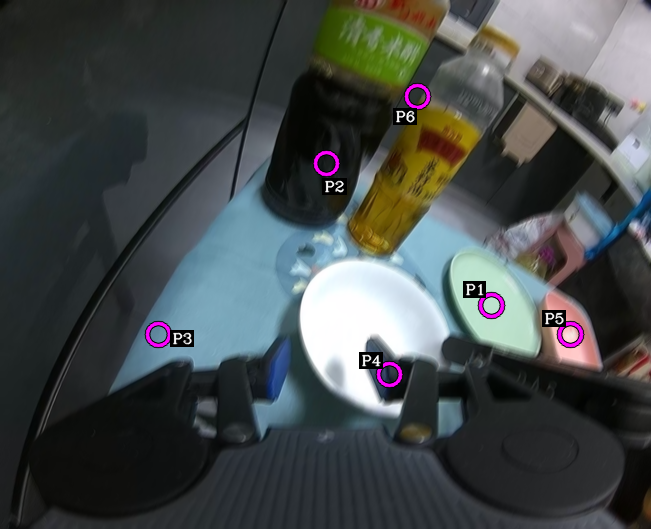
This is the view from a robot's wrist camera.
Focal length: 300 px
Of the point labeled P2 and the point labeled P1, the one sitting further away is the point labeled P1.
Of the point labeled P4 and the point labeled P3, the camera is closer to the point labeled P4.
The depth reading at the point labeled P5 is 31.6 centimeters.
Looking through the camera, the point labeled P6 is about 110.0 centimeters away.
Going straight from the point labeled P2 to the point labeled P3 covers 16.4 centimeters.
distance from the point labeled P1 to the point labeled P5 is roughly 17.4 centimeters
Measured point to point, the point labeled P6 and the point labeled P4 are 132.2 centimeters apart.
